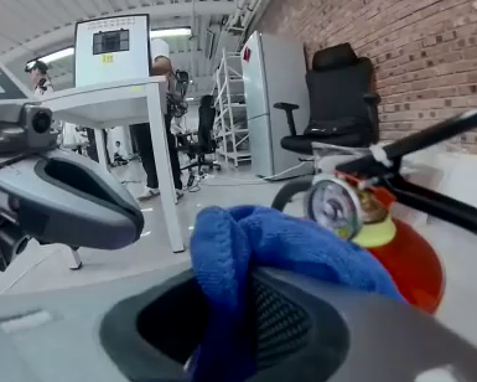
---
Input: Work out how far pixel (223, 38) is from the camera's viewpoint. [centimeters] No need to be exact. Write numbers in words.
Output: three hundred two centimetres
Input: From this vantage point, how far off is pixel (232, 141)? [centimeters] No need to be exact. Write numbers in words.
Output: three hundred three centimetres
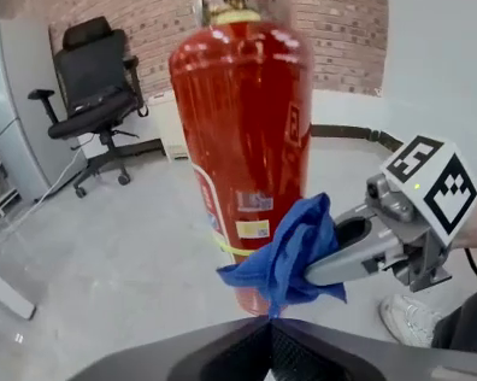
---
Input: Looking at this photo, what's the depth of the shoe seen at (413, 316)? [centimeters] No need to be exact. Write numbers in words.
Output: twenty centimetres
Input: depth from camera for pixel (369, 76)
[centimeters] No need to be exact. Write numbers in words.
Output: one hundred eight centimetres
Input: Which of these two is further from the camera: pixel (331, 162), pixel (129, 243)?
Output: pixel (331, 162)
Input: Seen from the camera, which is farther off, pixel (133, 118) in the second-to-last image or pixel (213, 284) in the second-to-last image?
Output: pixel (133, 118) in the second-to-last image
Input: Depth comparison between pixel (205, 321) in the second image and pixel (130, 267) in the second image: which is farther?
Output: pixel (130, 267) in the second image
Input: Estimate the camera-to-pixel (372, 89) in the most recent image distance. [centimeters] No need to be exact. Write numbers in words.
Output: one hundred twelve centimetres
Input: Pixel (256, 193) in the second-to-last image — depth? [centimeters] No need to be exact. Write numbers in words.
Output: one hundred fifty-eight centimetres
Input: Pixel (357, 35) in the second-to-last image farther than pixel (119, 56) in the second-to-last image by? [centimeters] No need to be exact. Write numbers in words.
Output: thirty-one centimetres
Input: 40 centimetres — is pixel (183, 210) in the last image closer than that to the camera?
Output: nope
